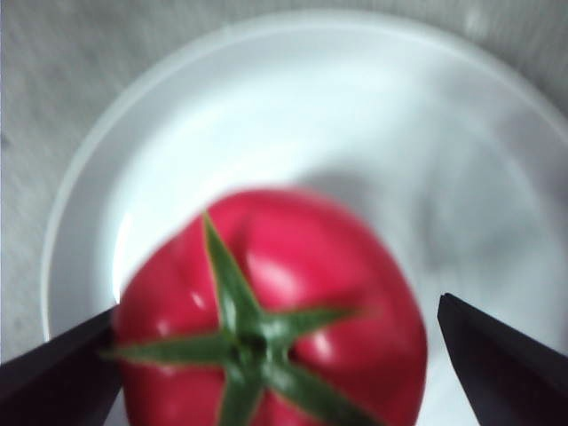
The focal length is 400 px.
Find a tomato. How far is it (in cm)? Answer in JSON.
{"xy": [306, 256], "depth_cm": 8.1}
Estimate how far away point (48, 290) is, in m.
0.14
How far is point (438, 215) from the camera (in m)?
0.14
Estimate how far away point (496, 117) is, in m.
0.12
